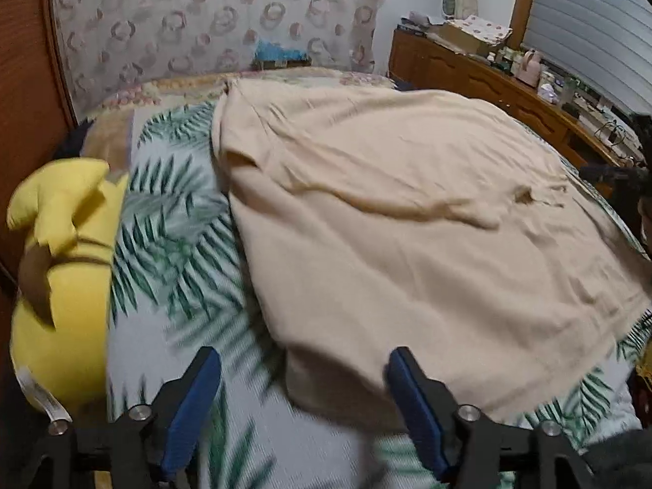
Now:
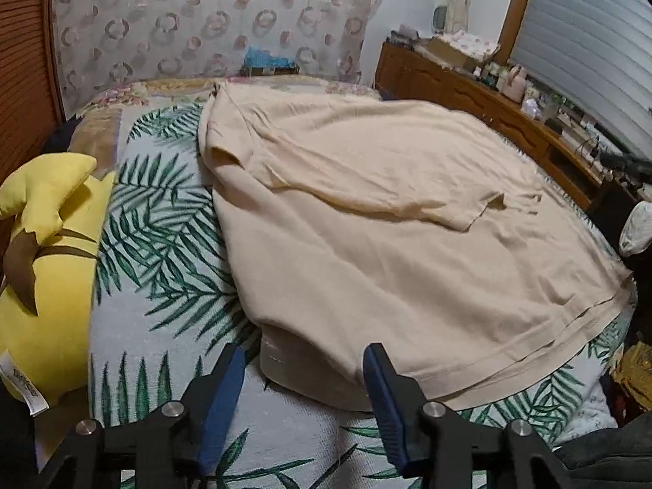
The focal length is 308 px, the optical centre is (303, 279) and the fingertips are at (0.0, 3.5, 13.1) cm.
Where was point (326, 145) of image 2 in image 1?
[346, 141]
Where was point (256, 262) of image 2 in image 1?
[278, 273]
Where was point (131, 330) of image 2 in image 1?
[150, 346]
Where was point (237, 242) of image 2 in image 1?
[258, 252]
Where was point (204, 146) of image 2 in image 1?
[218, 148]
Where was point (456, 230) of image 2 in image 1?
[485, 229]
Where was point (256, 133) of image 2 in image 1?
[272, 131]
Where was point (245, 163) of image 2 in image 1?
[262, 164]
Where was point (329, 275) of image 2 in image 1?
[357, 286]
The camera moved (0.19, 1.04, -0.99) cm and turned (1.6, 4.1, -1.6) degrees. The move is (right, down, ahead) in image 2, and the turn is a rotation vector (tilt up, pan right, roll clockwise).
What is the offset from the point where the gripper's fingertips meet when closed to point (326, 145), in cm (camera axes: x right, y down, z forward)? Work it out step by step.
Same point in image 1: (346, 141)
Lens distortion: small
Without the rotation = (346, 141) rotated by (-1.6, -4.1, 1.6) degrees = (327, 153)
Disparity in y = 153 - 145 = 8 px, too small to triangulate
Estimated depth ~ 27.3 cm
Right of the camera ~ 2.2 cm
Down from the camera ~ -12.7 cm
Offset = (right, down, depth) - fingertips = (2.2, -12.7, 27.3) - (0.0, 3.5, 13.1) = (2.2, -16.2, 14.2) cm
Would the fingertips close on that exact spot? no
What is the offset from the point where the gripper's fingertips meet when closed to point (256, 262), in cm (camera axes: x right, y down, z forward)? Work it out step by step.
Same point in image 1: (278, 273)
Lens distortion: small
Without the rotation = (278, 273) rotated by (-1.6, -4.1, 1.6) degrees = (256, 281)
Disparity in y = 281 - 262 = 19 px
Pixels from centre = 281 - 279 = 2 px
Depth = (focal length * move down - pixels from centre * move ahead) / disparity = (308 * 1.04 - 2 * (-0.99)) / 19 = (320.32 - (-1.98)) / 19 = 322.3 / 19 = 17.0 cm
Right of the camera = (x - centre x) * depth / focal length = (256 - 303) * 17.0 / 308 = -2.6 cm
Down from the camera = (y - centre y) * depth / focal length = (262 - 279) * 17.0 / 308 = -0.9 cm
Offset = (right, down, depth) - fingertips = (-2.6, -0.9, 17.0) - (0.0, 3.5, 13.1) = (-2.6, -4.4, 3.9) cm
Would the fingertips close on that exact spot? no
